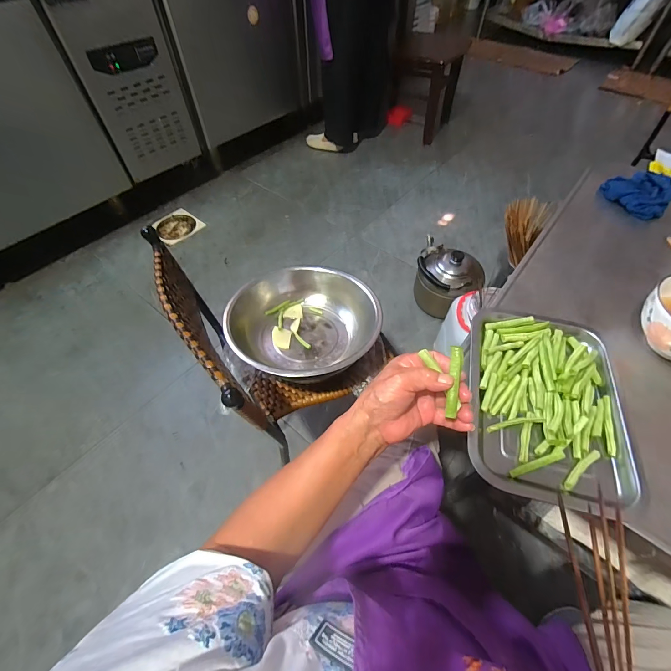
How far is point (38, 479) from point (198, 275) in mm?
774

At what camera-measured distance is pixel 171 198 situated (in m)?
1.577

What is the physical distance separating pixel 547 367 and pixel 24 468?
1.209m

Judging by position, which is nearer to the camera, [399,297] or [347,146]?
[399,297]

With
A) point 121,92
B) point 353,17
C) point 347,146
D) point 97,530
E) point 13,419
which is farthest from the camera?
point 347,146

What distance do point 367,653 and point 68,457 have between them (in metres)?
1.012

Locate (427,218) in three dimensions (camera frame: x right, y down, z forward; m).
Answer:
(0.426, -0.535, 1.503)

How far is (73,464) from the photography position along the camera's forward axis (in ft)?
2.909

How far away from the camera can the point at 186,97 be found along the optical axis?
1335 mm

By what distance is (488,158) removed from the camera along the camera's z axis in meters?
1.782

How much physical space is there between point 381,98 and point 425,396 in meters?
1.982

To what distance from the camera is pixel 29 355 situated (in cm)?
103.1

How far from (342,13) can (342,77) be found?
0.213 m

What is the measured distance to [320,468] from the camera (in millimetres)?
319

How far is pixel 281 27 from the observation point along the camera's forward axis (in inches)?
58.00

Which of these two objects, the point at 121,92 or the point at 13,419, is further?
the point at 121,92

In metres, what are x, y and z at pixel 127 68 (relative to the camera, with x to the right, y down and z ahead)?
(-0.700, -0.900, 1.125)

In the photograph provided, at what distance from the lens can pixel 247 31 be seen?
1.376m

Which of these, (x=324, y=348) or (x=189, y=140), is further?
(x=189, y=140)

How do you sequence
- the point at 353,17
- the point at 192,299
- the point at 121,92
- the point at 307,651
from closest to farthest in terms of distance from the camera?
1. the point at 307,651
2. the point at 192,299
3. the point at 121,92
4. the point at 353,17

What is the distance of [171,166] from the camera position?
142.2cm

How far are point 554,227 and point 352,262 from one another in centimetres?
80.4

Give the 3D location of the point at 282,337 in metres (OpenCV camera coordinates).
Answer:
(-0.108, 0.005, 0.678)
